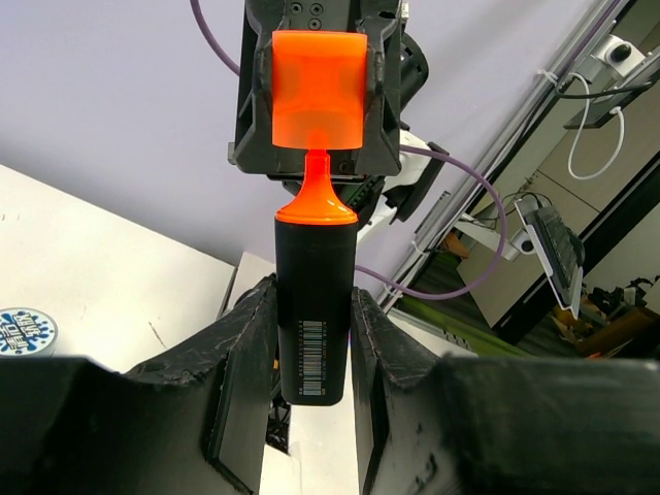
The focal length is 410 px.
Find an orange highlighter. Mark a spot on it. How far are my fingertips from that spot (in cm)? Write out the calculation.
Where the fingertips would meet: pixel (313, 296), depth ≈ 14.9 cm
Orange highlighter: pixel (320, 66), depth ≈ 10.9 cm
Forward = object depth - fingertip depth = 10.9 - 14.9 = -4.0 cm
Right of the fingertips ≈ 0.3 cm
Down from the fingertips ≈ -6.7 cm
Straight-line distance = √(forward² + right² + down²) = √((-4.0)² + 0.3² + (-6.7)²) = 7.8 cm
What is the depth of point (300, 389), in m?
0.148
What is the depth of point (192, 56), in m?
0.624
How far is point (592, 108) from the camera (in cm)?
56.4
